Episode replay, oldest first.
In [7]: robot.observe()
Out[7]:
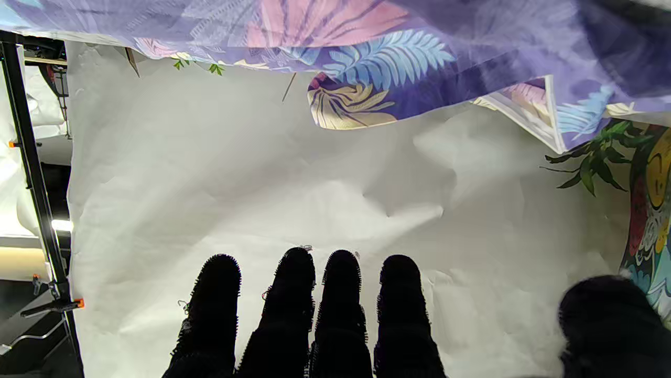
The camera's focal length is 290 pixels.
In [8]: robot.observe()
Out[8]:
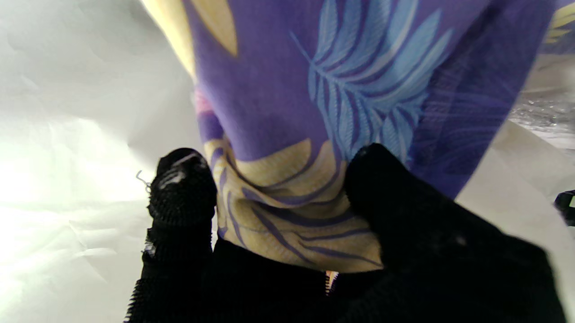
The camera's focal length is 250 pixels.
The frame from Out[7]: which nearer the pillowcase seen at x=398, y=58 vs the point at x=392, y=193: pillowcase seen at x=398, y=58
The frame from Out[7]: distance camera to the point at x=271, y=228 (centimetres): 70.9
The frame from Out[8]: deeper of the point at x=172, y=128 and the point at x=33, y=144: point at x=172, y=128
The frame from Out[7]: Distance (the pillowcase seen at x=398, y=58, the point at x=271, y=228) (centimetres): 56.7
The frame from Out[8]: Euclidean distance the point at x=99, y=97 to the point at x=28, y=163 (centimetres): 16.7
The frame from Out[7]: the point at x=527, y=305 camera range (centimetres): 90.7
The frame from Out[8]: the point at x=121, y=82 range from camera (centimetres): 50.2
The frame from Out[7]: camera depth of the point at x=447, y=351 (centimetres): 88.6
